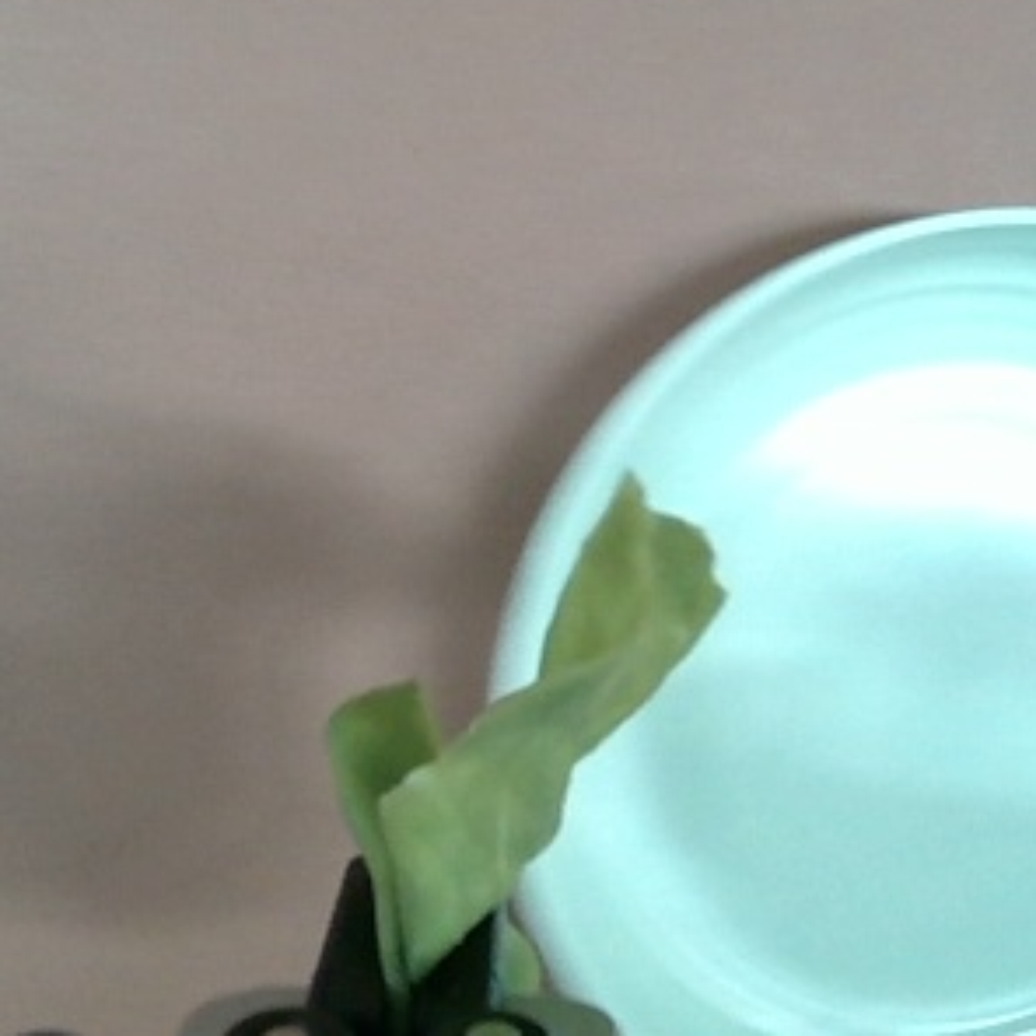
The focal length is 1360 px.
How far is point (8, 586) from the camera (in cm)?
26.4
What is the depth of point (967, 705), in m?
0.28
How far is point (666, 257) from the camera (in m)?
0.27
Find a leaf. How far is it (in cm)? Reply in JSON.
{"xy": [519, 782], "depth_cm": 14.2}
